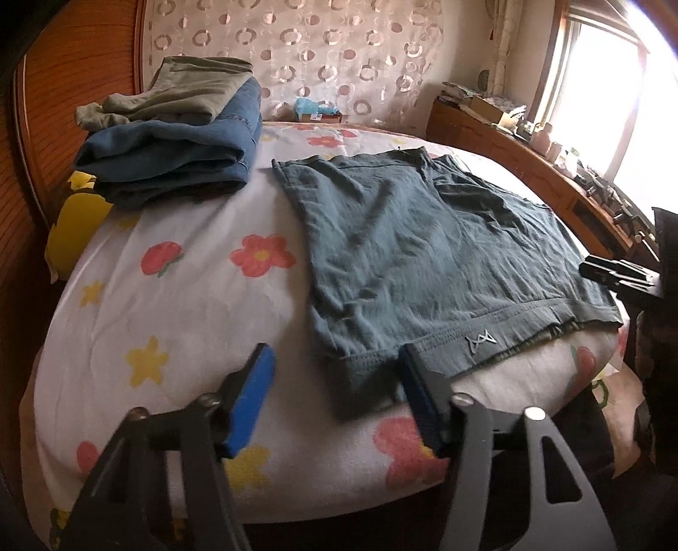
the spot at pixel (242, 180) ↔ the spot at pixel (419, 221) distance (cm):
16.1
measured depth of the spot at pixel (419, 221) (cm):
22.0
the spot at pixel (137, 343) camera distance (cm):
11.1
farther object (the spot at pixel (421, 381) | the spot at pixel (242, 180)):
spot at pixel (242, 180)
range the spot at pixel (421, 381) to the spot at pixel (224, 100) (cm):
24.7
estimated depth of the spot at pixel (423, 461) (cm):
9.6
